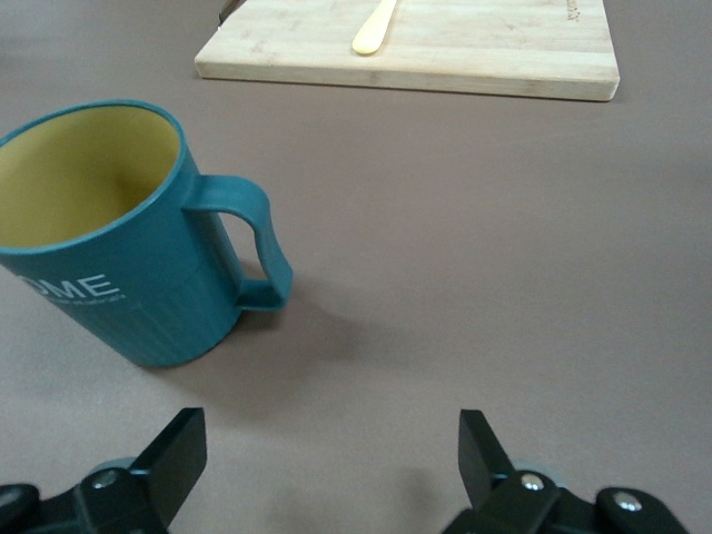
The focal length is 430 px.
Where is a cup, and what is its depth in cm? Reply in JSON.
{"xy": [112, 230], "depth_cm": 13.9}
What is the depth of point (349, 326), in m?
0.219
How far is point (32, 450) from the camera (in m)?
0.194
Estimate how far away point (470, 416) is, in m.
0.142
